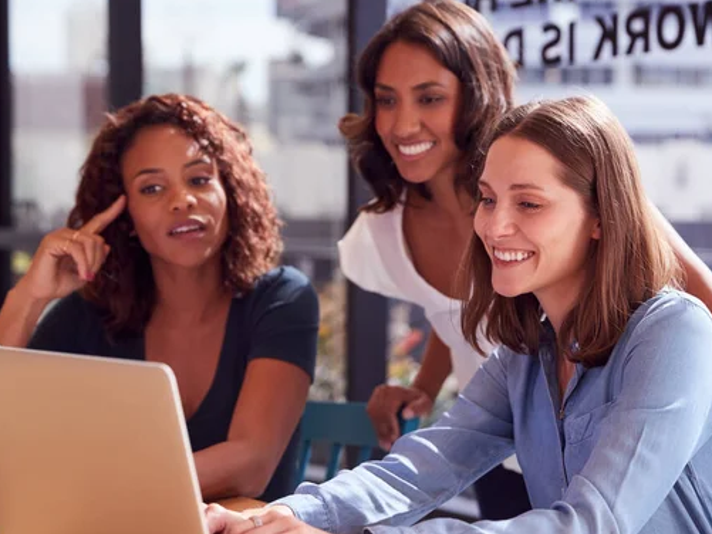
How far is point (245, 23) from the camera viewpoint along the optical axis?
155 inches

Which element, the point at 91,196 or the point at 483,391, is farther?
the point at 91,196

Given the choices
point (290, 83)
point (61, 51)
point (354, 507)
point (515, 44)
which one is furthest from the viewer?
point (61, 51)

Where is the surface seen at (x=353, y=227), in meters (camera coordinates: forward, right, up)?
(2.61, -0.01, 0.09)

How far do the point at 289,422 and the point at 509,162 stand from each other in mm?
851

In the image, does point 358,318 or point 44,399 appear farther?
point 358,318

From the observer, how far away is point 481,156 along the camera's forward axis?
192cm

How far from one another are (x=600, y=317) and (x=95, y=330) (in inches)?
50.9

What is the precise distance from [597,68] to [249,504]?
1.34m

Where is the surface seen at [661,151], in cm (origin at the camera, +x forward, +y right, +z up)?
(259, 71, 27)

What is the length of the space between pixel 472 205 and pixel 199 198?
0.57 metres

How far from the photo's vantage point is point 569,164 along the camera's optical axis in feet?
4.98

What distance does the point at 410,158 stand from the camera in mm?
2301

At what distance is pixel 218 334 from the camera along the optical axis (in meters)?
2.36

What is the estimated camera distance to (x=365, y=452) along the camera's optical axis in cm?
225

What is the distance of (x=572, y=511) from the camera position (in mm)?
1310

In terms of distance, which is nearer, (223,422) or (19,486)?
(19,486)

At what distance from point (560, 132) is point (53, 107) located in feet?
12.2

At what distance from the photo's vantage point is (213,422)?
89.2 inches

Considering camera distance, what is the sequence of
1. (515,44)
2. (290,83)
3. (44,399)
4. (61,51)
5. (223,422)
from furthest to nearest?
(61,51), (290,83), (515,44), (223,422), (44,399)

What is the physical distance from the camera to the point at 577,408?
1.55 m

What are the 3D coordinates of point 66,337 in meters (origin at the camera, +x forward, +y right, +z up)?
(2.44, -0.63, -0.15)

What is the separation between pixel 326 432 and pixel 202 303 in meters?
0.40
